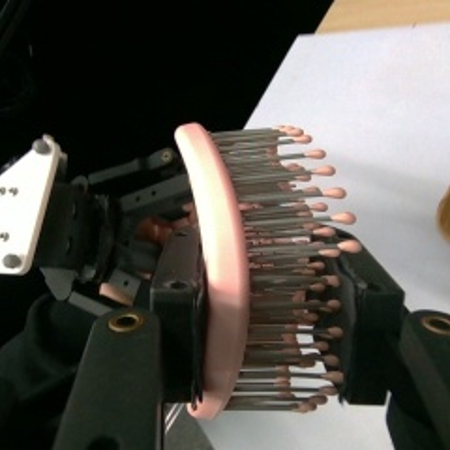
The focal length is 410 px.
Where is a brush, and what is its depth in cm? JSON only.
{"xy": [265, 220], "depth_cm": 9.4}
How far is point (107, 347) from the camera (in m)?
0.063
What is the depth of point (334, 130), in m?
0.469
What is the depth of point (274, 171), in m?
0.104
